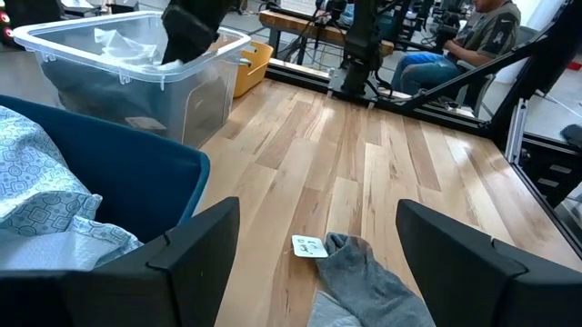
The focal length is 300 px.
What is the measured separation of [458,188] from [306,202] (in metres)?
0.293

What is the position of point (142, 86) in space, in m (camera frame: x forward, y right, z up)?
(0.300, -0.154, 0.081)

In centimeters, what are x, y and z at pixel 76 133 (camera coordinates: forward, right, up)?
(23.7, -17.5, 2.7)

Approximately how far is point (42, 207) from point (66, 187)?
0.052m

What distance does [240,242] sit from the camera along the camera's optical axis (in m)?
0.328

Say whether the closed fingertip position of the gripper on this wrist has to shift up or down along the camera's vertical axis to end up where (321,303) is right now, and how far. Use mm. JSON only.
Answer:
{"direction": "down", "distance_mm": 114}

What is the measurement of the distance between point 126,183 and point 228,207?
19.0 cm

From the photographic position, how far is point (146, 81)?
11.57 inches

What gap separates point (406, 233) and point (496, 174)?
61.0 centimetres

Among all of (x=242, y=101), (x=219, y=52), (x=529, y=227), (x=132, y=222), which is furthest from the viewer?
(x=242, y=101)

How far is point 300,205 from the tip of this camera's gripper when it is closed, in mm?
290

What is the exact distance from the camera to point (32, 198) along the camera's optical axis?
14.6 cm

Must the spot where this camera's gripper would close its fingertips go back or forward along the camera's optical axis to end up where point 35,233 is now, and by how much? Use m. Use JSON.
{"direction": "forward", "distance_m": 0.041}

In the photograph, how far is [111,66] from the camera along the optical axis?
0.929 feet

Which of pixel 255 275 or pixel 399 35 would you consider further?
pixel 399 35

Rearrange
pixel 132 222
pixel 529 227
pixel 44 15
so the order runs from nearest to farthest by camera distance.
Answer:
pixel 132 222
pixel 529 227
pixel 44 15

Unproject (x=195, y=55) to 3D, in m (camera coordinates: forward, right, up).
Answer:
(0.356, -0.117, 0.134)

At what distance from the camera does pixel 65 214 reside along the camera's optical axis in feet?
0.522

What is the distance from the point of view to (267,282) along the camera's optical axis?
0.963 feet

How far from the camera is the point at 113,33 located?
0.353 meters

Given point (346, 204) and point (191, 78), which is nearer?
point (191, 78)

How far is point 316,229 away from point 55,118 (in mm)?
284

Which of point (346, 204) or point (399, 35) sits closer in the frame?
point (346, 204)

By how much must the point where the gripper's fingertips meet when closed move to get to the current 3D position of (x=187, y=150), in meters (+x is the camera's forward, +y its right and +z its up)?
(0.116, -0.091, 0.031)

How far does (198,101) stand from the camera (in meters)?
0.388

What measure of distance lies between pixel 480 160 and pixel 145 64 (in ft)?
2.129

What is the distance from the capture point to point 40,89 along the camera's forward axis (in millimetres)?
2141
